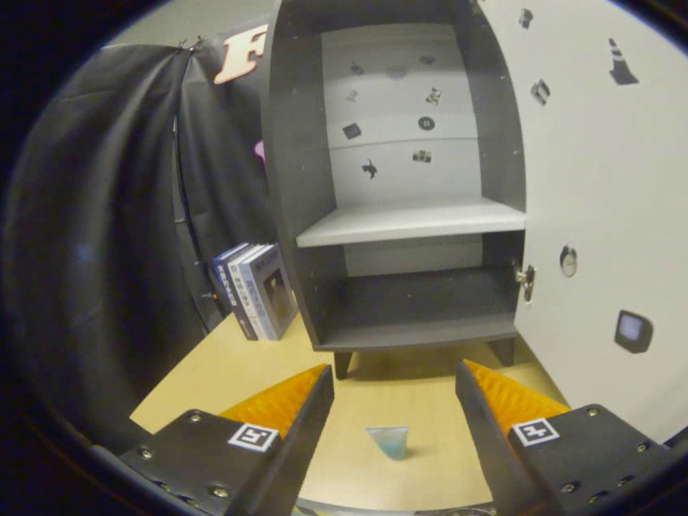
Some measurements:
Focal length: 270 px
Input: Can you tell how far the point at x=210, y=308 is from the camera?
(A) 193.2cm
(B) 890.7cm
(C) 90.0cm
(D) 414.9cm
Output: C
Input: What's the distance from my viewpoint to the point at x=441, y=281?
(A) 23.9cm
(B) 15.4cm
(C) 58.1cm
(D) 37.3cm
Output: C
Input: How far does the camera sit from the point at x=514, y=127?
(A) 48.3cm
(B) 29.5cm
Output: B
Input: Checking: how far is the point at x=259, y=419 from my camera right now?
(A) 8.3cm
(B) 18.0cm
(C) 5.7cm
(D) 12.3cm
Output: A
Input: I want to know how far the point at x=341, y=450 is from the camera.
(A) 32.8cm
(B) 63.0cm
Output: A
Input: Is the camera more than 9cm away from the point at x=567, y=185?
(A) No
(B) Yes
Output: B
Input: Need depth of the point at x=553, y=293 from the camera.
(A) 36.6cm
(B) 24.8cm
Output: B
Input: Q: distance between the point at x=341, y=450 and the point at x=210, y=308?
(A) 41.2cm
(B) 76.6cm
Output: B
